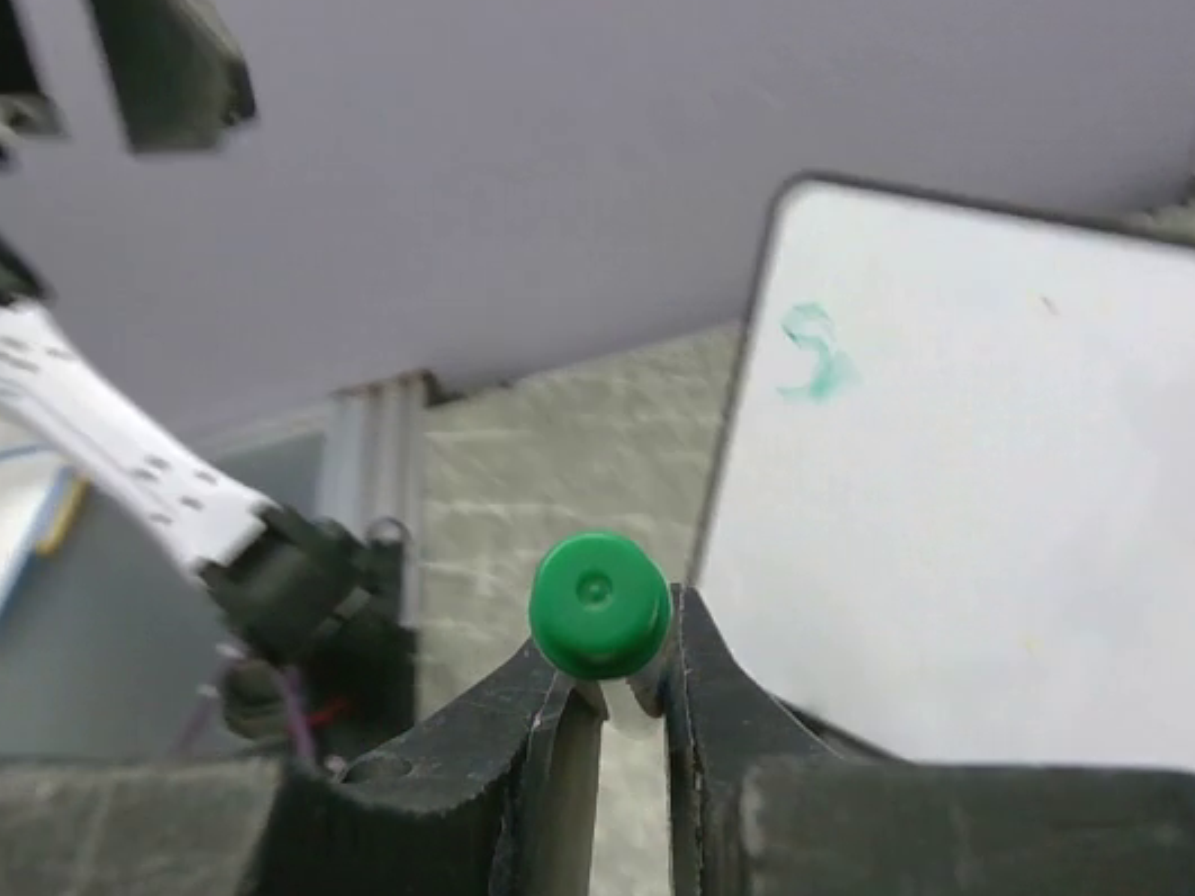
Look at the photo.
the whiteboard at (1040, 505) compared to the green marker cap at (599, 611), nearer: the green marker cap
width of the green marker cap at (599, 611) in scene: 0.6 in
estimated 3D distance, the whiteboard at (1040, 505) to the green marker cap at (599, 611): 15.3 in
